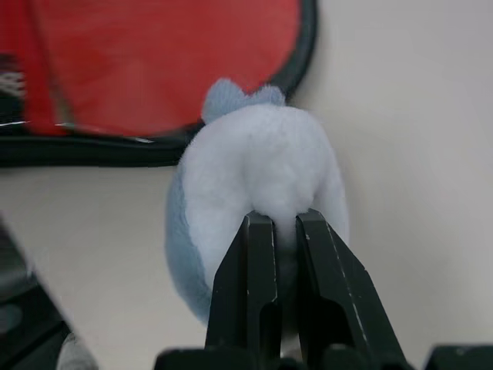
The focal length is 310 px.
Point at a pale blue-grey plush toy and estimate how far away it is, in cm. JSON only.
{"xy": [260, 157], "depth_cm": 9.2}
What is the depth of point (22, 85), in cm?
15.1
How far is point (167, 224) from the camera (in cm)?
10.2
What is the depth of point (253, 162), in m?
0.09
